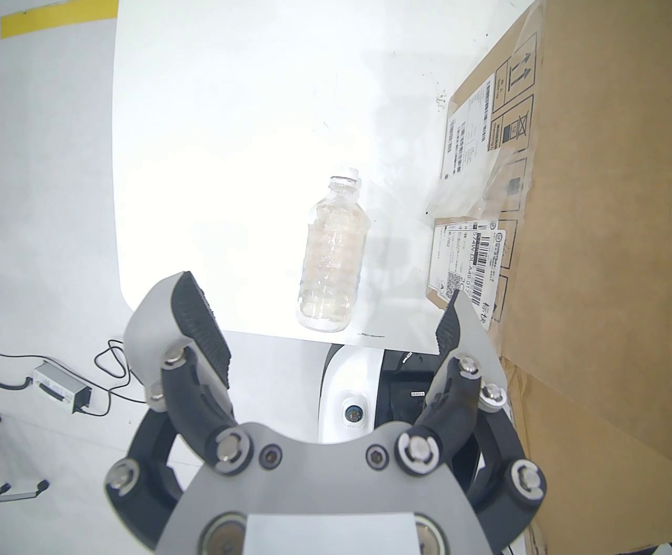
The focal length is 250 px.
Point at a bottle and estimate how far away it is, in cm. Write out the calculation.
Pixel: (339, 224)
Edge pixels: (306, 245), (362, 253)
Span in the image = sqrt((362 - 306)^2 + (253 - 245)^2) = 57 px
Actual span: about 6.4 cm
Depth = focal length * actual span / span in the image = 250 * 6.4 / 57 = 28.1 cm
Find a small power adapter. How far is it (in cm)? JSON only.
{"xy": [64, 388], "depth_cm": 105.2}
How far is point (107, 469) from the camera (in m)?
1.21
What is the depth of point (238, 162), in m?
0.30
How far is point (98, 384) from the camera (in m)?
1.11
